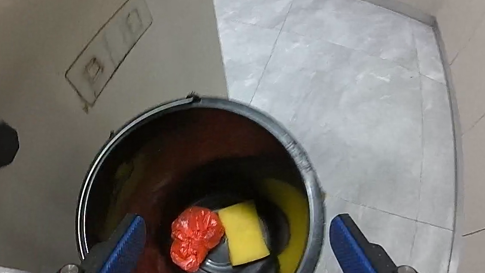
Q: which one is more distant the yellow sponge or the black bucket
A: yellow sponge
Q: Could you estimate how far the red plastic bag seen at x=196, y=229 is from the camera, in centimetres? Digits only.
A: 42.1
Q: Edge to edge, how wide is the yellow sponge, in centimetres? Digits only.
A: 6.0
